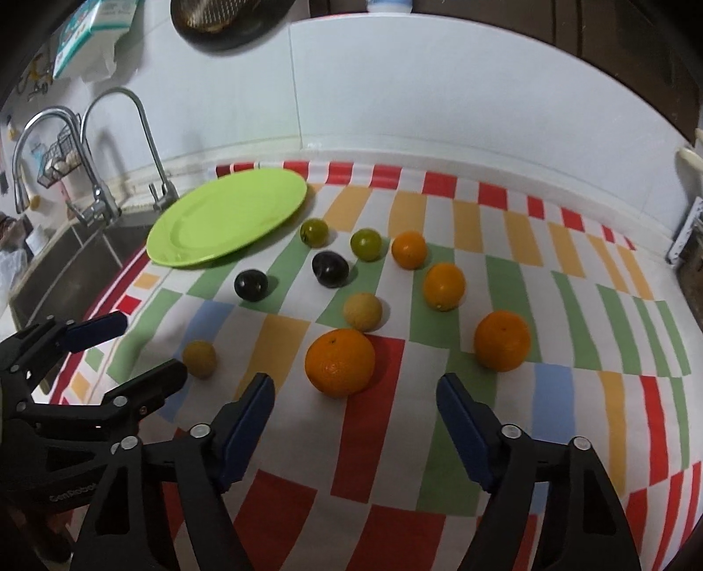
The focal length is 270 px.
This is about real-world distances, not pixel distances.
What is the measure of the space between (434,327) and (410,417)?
7.0 cm

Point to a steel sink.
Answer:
[88,255]

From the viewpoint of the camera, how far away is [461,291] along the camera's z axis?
18.6 cm

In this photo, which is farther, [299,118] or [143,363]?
[299,118]

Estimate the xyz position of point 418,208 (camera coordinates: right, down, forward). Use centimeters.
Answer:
(7.4, -10.9, 29.7)

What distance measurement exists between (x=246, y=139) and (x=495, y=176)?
378 mm

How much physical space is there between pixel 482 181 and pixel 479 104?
0.353 ft

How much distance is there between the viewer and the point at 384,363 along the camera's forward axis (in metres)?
0.17

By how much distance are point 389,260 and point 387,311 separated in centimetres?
5.7

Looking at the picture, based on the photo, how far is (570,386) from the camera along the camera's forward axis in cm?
14.8

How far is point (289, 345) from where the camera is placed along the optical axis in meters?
0.18

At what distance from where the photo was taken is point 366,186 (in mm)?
336

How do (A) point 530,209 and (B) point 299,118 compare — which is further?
(B) point 299,118

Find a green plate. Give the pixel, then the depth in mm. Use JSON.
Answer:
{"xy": [229, 218], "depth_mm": 296}

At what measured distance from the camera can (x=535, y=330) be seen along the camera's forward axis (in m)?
0.18

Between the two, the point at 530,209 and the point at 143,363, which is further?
the point at 530,209

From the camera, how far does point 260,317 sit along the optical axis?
20.2cm

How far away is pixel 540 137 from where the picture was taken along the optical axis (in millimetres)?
248

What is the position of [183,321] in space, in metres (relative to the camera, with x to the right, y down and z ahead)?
(-0.149, 0.017, 0.201)
